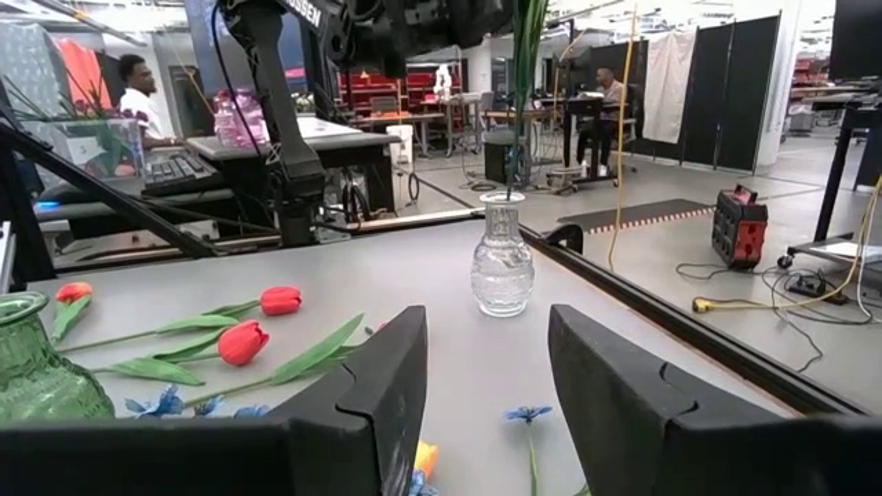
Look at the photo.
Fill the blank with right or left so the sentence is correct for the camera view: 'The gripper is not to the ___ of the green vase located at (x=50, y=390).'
left
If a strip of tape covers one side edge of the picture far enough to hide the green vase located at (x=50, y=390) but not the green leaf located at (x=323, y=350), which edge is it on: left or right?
left
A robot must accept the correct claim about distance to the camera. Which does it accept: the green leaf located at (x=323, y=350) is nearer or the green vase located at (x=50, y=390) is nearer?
the green vase is nearer
